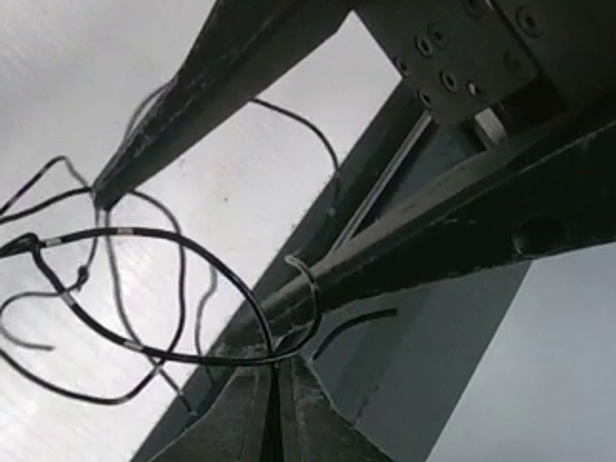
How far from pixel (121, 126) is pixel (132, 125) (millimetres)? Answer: 6
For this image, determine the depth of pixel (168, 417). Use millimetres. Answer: 337
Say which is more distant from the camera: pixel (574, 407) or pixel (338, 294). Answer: pixel (574, 407)
